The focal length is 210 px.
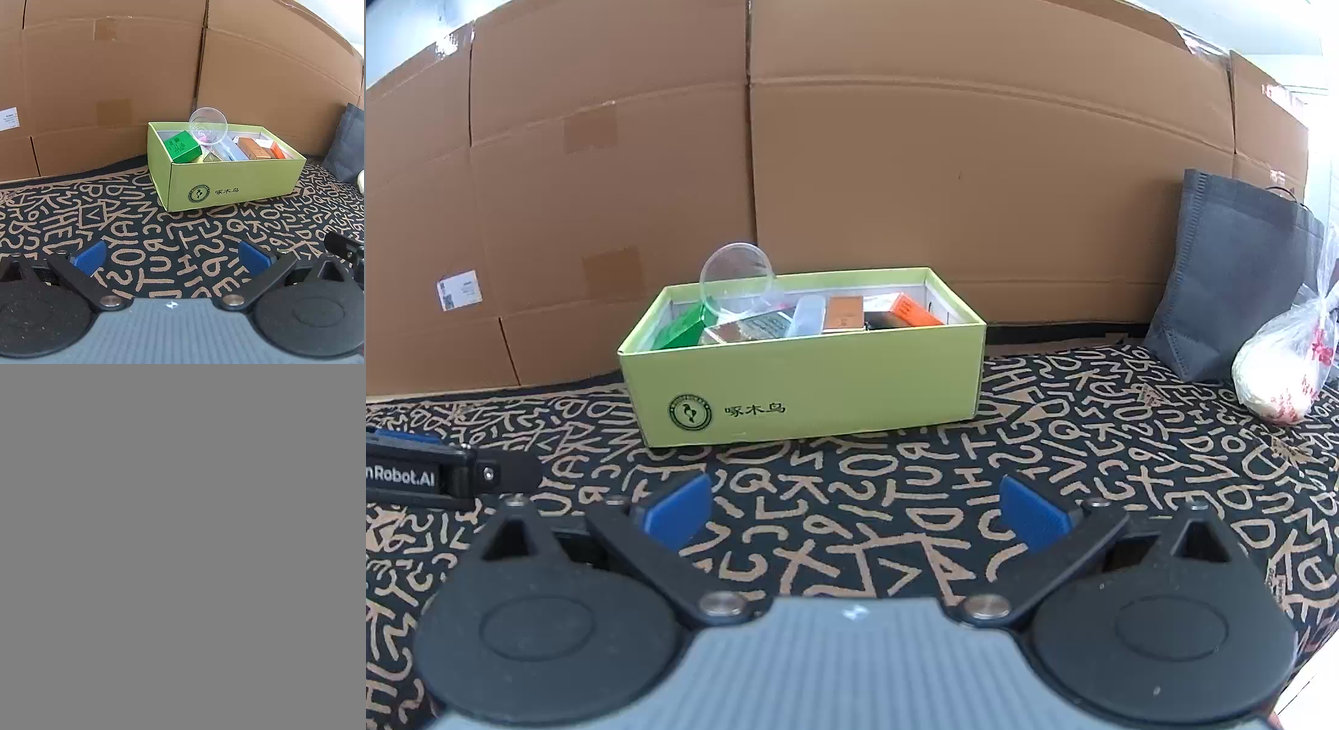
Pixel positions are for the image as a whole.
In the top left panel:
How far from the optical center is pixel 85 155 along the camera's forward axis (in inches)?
14.90

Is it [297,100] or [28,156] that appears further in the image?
[297,100]

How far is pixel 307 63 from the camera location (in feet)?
1.35

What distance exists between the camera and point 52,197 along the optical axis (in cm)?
30.6

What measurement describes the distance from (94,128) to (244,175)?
11.01 inches

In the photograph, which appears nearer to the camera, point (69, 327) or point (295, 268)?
point (69, 327)

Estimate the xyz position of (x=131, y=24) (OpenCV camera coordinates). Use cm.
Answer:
(-8.3, -27.5, 27.7)

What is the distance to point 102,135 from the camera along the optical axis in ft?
1.22

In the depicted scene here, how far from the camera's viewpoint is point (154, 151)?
34.8 centimetres

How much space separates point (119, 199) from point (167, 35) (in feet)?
1.01

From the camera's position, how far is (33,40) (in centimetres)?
22.3

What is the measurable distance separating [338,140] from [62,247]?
0.75m

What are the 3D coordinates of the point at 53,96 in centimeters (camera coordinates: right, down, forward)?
(-22.6, -15.5, 29.6)

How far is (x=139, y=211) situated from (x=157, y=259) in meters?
0.09

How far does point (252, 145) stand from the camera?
37.9cm

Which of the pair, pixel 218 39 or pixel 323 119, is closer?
pixel 218 39

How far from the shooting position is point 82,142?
1.194 feet
